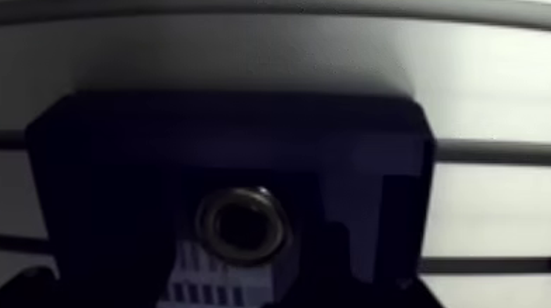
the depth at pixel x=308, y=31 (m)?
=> 0.167 metres
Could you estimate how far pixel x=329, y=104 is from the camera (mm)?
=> 167 millimetres
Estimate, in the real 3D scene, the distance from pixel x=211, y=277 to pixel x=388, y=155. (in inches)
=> 3.6 inches
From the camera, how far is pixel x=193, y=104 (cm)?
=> 16.8 centimetres
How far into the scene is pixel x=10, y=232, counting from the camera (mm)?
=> 215 millimetres
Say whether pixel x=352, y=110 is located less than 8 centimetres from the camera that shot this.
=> no
